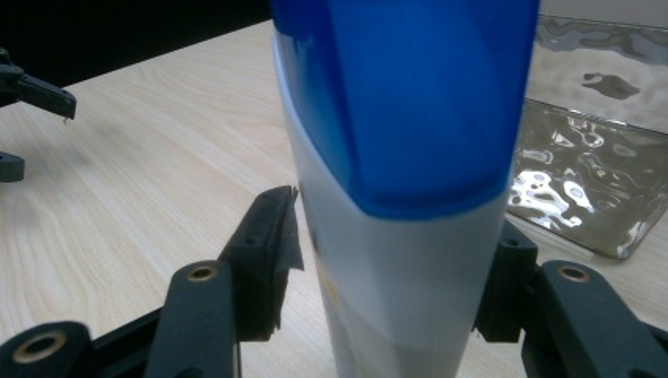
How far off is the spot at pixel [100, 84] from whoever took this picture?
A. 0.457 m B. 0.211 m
A
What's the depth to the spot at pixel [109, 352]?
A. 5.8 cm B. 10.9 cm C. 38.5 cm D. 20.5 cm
A
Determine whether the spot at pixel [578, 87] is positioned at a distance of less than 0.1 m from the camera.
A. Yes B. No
B
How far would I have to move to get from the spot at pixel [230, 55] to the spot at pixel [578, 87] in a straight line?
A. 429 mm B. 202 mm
A
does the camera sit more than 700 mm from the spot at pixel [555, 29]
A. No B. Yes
A
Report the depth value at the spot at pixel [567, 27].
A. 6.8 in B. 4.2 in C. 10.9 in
C
